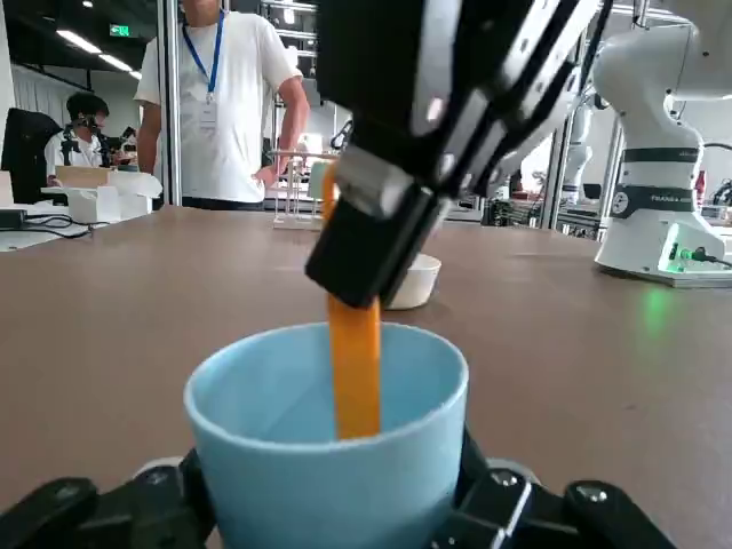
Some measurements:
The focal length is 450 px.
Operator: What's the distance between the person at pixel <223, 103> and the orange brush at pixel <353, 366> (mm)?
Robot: That's roughly 1541mm.
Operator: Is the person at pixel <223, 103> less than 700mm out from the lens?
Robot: No.
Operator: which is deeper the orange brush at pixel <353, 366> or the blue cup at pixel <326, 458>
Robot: That's the orange brush.
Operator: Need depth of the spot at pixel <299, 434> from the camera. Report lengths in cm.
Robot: 14.5cm from the camera.
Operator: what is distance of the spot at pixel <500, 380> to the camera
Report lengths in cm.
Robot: It's about 31.9cm away.
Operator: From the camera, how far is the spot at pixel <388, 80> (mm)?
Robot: 95mm, roughly.
